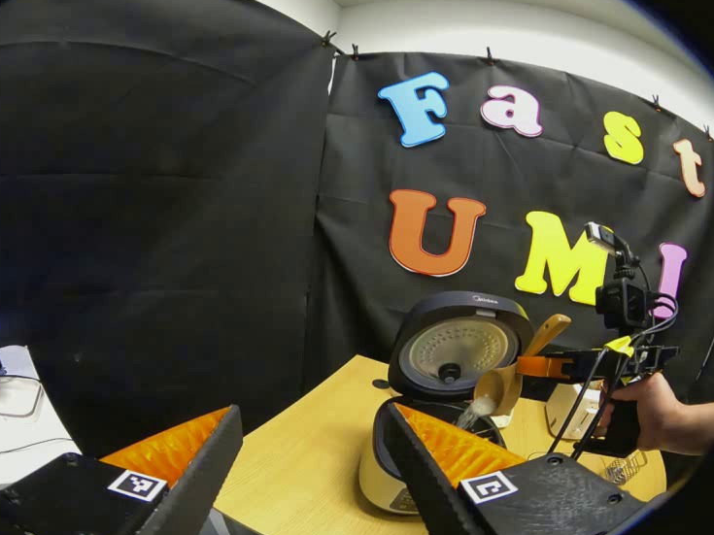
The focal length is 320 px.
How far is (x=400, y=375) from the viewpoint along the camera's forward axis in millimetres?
500

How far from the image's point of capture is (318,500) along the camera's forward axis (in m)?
0.372

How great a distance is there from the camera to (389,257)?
3.443 ft

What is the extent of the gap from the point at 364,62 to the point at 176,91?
0.790 meters

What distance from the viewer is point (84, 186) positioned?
0.459 meters

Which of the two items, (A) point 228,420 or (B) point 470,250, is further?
(B) point 470,250

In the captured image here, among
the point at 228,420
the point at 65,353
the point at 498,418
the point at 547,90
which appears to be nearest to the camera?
the point at 228,420

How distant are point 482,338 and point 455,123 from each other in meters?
0.869

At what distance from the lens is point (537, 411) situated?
72.0 centimetres

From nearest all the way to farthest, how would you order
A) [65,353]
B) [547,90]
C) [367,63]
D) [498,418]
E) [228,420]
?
[228,420] → [65,353] → [498,418] → [547,90] → [367,63]

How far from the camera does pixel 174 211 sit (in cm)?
66.8

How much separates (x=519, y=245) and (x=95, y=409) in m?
1.402

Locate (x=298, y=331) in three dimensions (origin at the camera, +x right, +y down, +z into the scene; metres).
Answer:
(-0.212, 0.268, 1.101)

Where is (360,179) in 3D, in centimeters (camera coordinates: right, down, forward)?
(1.8, -35.0, 104.4)

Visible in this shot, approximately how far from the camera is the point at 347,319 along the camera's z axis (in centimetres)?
110.8

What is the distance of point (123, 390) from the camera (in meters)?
0.602

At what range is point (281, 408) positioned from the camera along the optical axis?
43.17 inches

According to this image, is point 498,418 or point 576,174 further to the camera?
point 576,174

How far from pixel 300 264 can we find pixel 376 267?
261 millimetres

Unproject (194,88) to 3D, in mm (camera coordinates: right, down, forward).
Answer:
(-406, -543, 603)

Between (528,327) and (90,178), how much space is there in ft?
2.953

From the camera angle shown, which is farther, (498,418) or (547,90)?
(547,90)

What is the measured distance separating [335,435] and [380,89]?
4.130 feet
